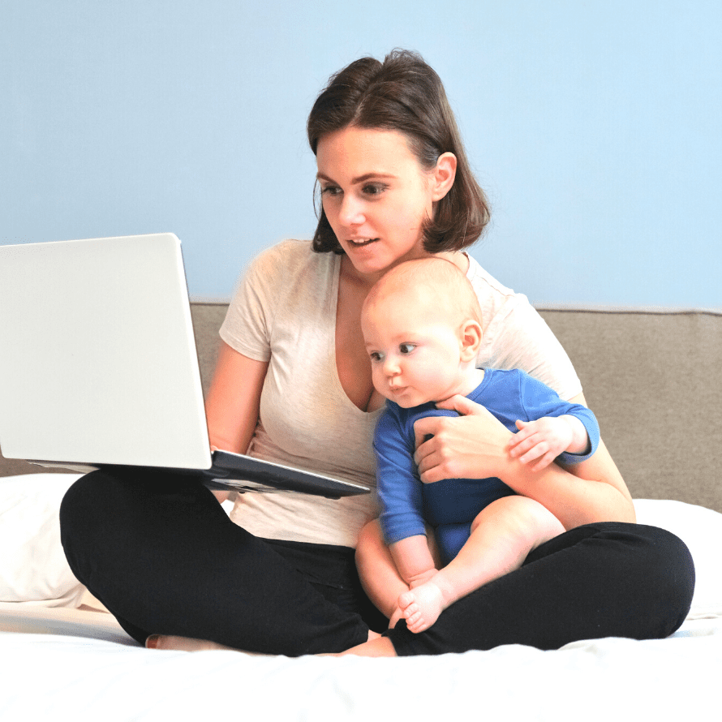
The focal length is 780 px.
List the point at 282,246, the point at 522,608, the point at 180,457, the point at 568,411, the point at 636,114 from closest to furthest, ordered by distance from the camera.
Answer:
1. the point at 180,457
2. the point at 522,608
3. the point at 568,411
4. the point at 282,246
5. the point at 636,114

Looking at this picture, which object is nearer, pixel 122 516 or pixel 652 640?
pixel 652 640

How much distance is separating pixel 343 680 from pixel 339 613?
0.37 m

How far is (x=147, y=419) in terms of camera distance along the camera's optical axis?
792 millimetres

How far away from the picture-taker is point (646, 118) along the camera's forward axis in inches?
77.2

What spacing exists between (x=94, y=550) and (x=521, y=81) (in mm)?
1569

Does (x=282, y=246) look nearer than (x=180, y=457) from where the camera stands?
No

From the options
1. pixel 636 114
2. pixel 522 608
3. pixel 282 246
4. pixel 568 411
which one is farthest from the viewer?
pixel 636 114

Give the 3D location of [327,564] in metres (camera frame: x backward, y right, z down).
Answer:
(-1.14, -0.05, 0.30)

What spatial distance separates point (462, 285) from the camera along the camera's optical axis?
1146 millimetres

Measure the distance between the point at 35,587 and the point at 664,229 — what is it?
165 cm

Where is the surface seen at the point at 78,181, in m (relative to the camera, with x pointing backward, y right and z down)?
(-2.02, -0.73, -0.47)

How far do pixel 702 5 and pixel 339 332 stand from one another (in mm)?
1387

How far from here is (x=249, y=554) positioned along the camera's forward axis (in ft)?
3.25

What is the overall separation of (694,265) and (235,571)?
1.52 m

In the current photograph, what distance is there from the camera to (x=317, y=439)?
3.92 feet

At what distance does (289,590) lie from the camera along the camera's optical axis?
1003 millimetres

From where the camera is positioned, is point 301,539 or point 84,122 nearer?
point 301,539

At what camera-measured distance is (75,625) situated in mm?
1117

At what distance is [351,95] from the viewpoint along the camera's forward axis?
3.80 ft

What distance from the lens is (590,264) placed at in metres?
2.00

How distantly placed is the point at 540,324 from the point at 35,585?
0.91 meters

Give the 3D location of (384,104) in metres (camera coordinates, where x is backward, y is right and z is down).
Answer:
(-1.14, 0.04, -0.38)
